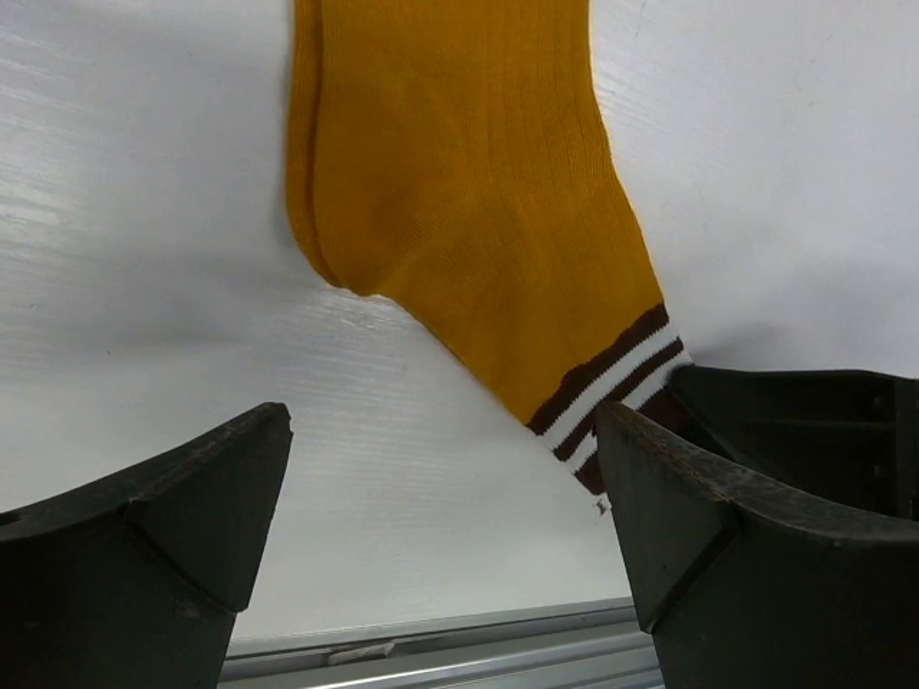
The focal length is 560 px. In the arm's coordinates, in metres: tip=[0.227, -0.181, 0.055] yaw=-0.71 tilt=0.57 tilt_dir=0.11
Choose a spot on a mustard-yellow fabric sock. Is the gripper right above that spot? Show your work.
Mustard-yellow fabric sock: at (470, 201)
Where the gripper would land: (387, 338)
Offset right in the image ≈ 0.028 m
Offset up in the image ≈ 0.044 m
Image right, in the arm's axes = (cos(yaw), sin(yaw)) = (cos(-0.71), sin(-0.71)) = (0.758, -0.652)
Image up, in the arm's axes = (-sin(yaw), cos(yaw)) = (0.652, 0.758)
Move = offset right × image right + offset up × image up = 0.028 × (0.758, -0.652) + 0.044 × (0.652, 0.758) = (0.050, 0.015) m
Target = tip + move = (0.227, -0.181) + (0.050, 0.015) = (0.277, -0.166) m
Distance to move = √(0.050² + 0.015²) = 0.052 m
Lined up (within 0.02 m)? 0.052 ≥ 0.02, so no
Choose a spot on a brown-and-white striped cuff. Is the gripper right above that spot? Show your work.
Brown-and-white striped cuff: at (629, 372)
Where the gripper would land: (387, 338)
Offset right in the image ≈ 0.100 m
Offset up in the image ≈ -0.033 m
Image right, in the arm's axes = (cos(yaw), sin(yaw)) = (cos(-0.71), sin(-0.71)) = (0.758, -0.652)
Image up, in the arm's axes = (-sin(yaw), cos(yaw)) = (0.652, 0.758)
Move = offset right × image right + offset up × image up = 0.100 × (0.758, -0.652) + (-0.033) × (0.652, 0.758) = (0.054, -0.090) m
Target = tip + move = (0.227, -0.181) + (0.054, -0.090) = (0.281, -0.271) m
Distance to move = √(0.054² + (-0.090)²) = 0.105 m
Lined up (within 0.02 m)? 0.105 ≥ 0.02, so no
